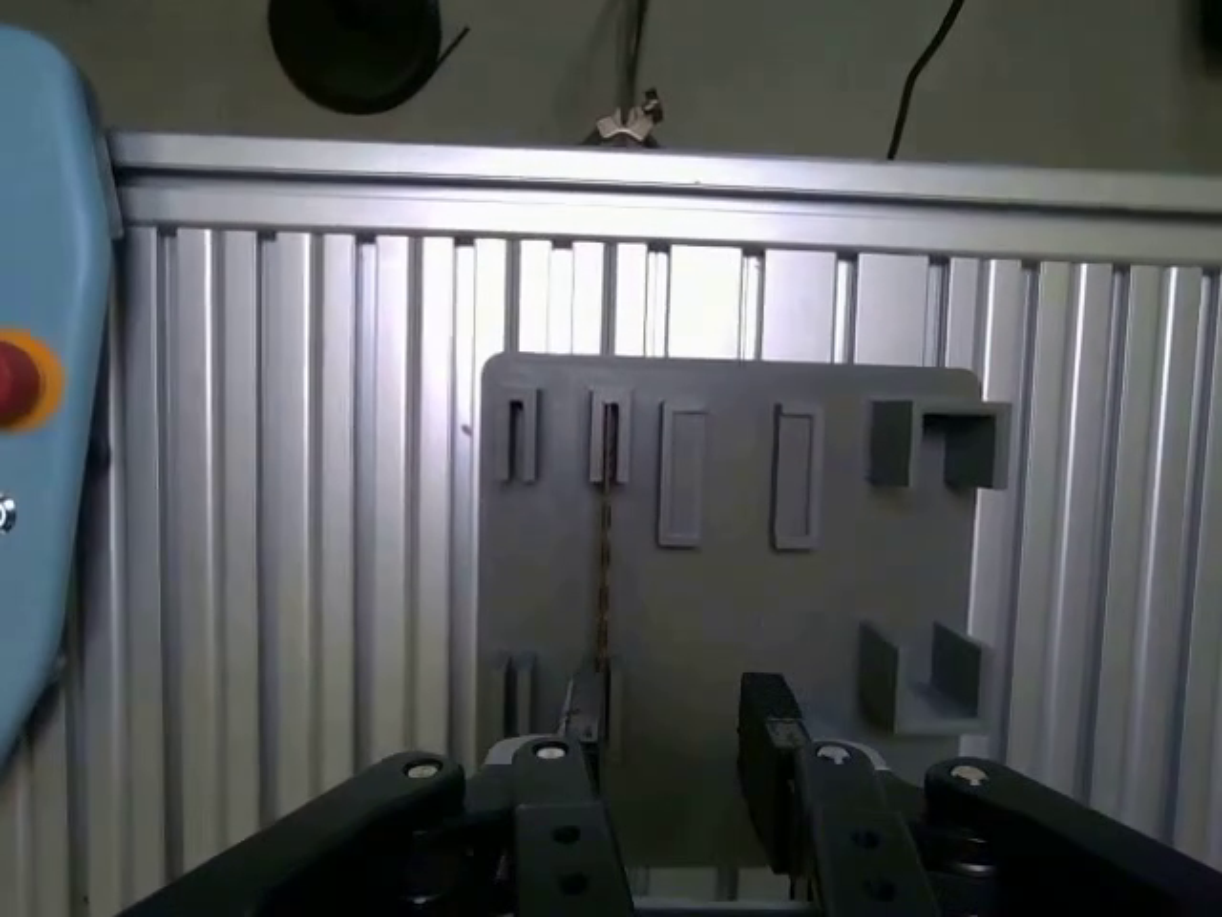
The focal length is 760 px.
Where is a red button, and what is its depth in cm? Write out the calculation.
Location: (20, 371)
Endpoints: (21, 348), (21, 419)
Apparent span = 419 - 348 = 71 px
True span ≈ 2.5 cm
Depth = focal length × true span / apparent span = 760 × 2.5 / 71 = 26.8 cm
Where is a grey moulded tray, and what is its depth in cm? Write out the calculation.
Location: (795, 497)
Endpoints: (731, 865), (747, 363)
Apparent span = √((747 - 731)² + (865 - 363)²) = 502 px
True span ≈ 21.5 cm
Depth = focal length × true span / apparent span = 760 × 21.5 / 502 = 32.5 cm
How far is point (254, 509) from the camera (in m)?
0.310
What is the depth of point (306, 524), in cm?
31.1
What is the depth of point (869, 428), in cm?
31.0
